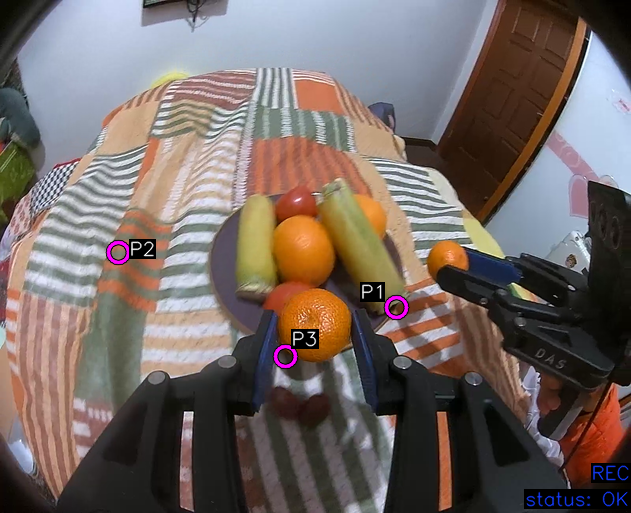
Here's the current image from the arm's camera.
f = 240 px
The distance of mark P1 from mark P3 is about 112 millimeters.
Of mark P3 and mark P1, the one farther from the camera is mark P1.
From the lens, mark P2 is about 180 millimeters away.
